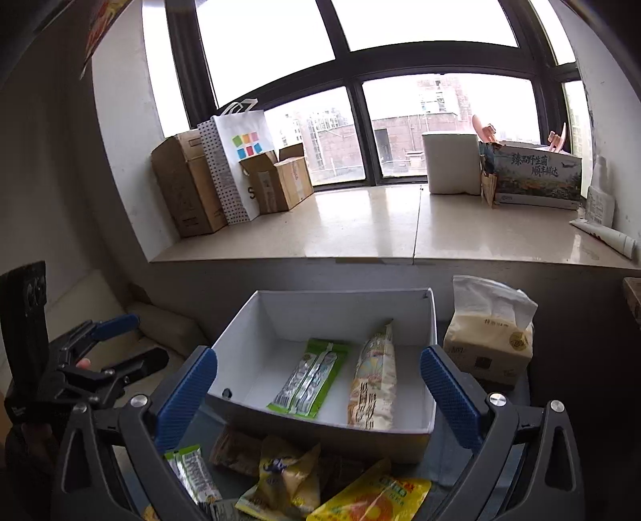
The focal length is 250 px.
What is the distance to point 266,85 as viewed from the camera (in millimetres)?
771

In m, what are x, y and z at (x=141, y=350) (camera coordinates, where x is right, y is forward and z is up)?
(-0.874, 0.968, -0.364)

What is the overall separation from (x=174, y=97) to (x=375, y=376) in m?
1.33

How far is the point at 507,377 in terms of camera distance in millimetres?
247

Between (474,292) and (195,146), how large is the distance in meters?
0.89

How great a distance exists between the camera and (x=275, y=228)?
2.206ft

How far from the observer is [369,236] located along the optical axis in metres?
0.48

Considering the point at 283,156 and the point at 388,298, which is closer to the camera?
the point at 388,298

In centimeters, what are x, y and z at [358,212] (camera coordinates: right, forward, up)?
(11.2, 63.0, 17.2)

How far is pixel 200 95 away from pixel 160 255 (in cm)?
81.3

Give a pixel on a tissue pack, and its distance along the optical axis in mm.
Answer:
(491, 341), 254 mm

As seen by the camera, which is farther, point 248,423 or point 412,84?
point 412,84

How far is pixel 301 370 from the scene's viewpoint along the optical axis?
1.236ft

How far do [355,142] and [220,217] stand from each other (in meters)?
0.58

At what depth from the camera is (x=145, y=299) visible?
3.456ft

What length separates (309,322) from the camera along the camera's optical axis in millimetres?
417

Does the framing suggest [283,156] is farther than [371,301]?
Yes

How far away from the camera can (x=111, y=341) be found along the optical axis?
2.990ft
